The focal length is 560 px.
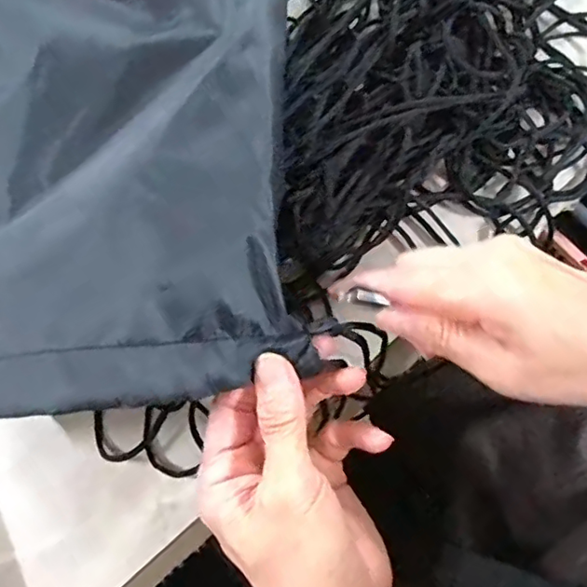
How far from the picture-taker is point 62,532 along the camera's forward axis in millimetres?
362

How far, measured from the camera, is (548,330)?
20.8cm

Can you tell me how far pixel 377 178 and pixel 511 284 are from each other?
170mm

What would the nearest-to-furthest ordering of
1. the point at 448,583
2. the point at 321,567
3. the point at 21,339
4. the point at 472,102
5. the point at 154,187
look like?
the point at 321,567 → the point at 21,339 → the point at 154,187 → the point at 472,102 → the point at 448,583

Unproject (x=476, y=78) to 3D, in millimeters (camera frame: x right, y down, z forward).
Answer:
(125, -146, 361)

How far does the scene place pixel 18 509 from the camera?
1.212 ft

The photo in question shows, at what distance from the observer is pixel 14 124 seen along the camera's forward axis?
0.361 meters

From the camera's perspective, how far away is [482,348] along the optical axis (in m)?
0.223

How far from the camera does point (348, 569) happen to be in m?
0.230

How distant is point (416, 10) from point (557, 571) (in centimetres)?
41.6

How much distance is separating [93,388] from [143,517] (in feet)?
0.506

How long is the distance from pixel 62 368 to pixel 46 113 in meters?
0.197

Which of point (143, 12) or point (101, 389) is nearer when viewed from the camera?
point (101, 389)

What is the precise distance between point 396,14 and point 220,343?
0.915 ft

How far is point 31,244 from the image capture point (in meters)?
0.299

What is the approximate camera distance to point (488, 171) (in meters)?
0.358

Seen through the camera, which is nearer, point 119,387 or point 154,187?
point 119,387

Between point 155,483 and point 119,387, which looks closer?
point 119,387

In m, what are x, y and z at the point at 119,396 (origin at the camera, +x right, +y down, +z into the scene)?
(-0.068, 0.040, 0.237)

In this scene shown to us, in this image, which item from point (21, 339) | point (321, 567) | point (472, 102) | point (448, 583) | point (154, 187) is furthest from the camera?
point (448, 583)

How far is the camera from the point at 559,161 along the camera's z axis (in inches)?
14.10

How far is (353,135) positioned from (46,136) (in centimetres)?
19.0

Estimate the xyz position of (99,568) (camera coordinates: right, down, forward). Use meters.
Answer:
(-0.111, 0.159, 0.352)
